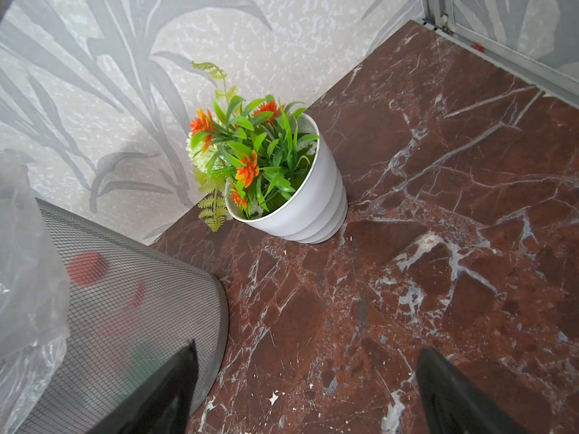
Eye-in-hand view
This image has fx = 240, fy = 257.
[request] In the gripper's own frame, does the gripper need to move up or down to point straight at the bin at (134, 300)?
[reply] Down.
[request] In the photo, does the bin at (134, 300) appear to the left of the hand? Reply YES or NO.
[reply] YES.
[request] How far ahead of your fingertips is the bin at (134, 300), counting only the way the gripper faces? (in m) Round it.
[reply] 0.14 metres.
